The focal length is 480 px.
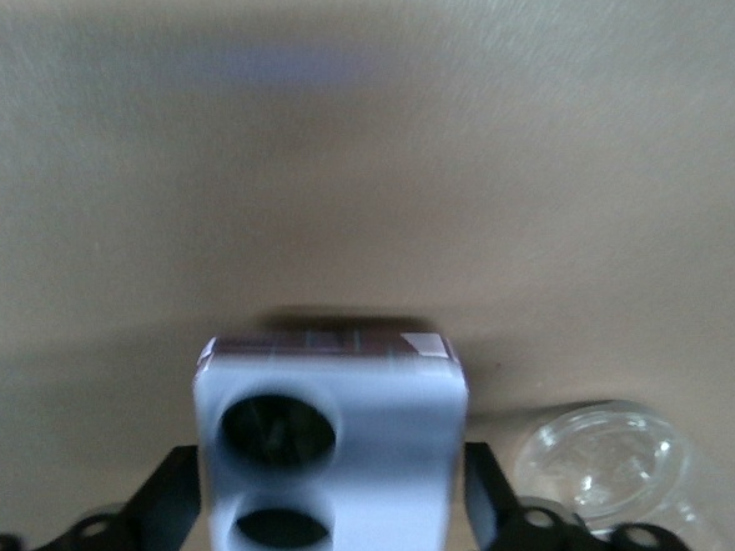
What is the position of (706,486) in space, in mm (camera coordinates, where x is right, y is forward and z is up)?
(129, 182, -80)

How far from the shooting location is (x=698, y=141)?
13.0 cm

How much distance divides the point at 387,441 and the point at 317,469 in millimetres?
21

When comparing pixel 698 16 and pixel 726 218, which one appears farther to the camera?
pixel 726 218

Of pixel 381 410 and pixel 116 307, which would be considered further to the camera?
pixel 116 307

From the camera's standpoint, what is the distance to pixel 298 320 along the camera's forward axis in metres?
0.152

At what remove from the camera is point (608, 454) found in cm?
17.1

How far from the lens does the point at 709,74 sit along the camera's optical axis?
123 mm

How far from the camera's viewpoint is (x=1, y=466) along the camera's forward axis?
17.6cm

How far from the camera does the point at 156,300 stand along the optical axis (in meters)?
0.148

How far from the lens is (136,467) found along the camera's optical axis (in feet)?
0.582

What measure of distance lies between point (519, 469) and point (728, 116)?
0.427ft

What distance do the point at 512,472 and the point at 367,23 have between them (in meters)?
0.159

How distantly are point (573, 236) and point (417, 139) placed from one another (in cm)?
5.4

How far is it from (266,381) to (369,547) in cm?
6.0

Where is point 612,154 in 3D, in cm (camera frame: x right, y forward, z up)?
(6.6, 13.1, 3.3)

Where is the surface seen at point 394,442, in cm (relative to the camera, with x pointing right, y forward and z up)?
(0.7, 12.8, -4.4)

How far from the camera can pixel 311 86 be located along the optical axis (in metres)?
0.123

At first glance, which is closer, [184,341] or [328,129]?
[328,129]

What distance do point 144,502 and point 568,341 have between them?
5.14 inches

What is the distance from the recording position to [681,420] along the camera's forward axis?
0.171 meters
